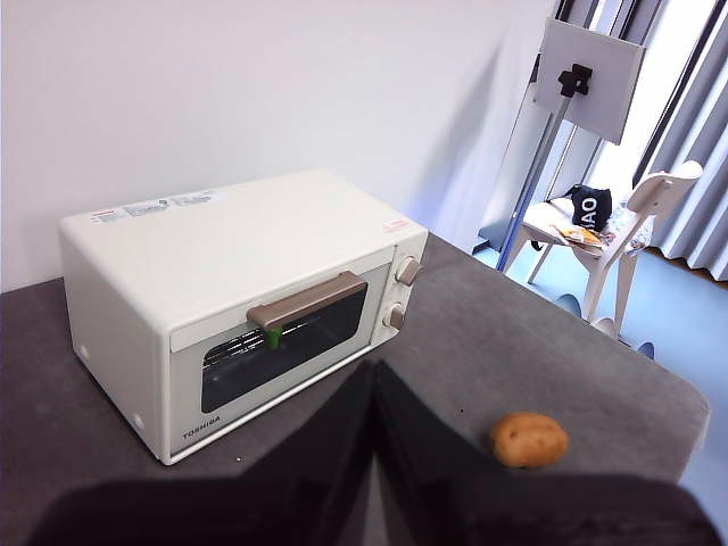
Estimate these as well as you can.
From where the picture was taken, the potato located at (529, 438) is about 59.9cm away.
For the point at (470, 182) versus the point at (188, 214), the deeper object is the point at (470, 182).
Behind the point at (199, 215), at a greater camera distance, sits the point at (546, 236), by 146.9cm.
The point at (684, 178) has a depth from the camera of 171.0cm.
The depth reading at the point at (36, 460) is 51.5cm.
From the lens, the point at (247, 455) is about 56.3cm away.
